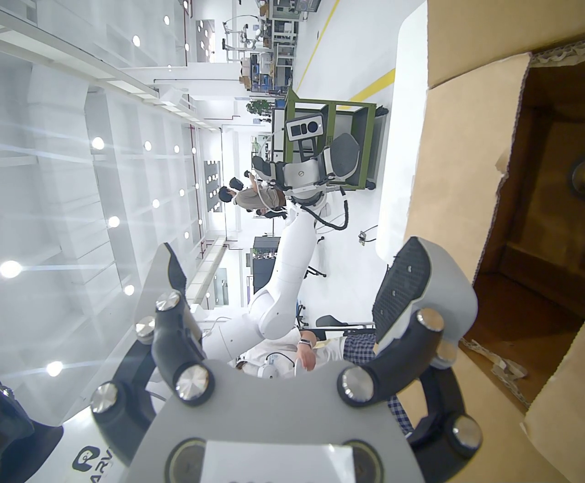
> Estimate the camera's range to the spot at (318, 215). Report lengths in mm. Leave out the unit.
458
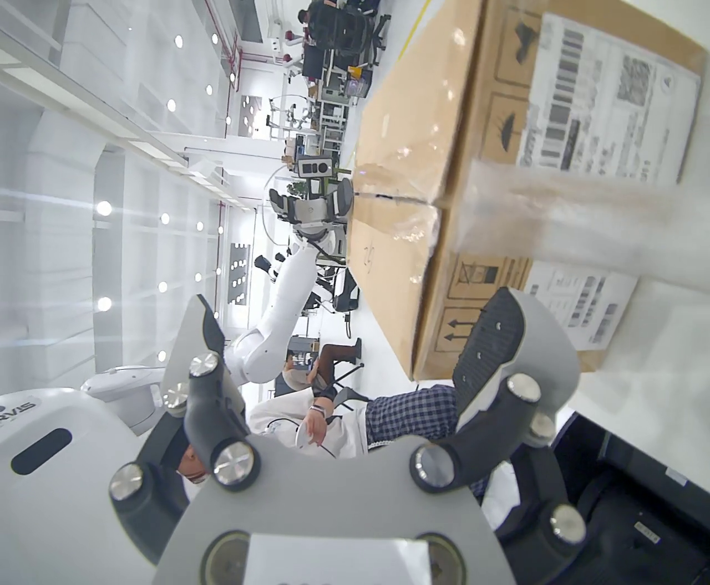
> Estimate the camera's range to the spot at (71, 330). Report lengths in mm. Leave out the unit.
3840
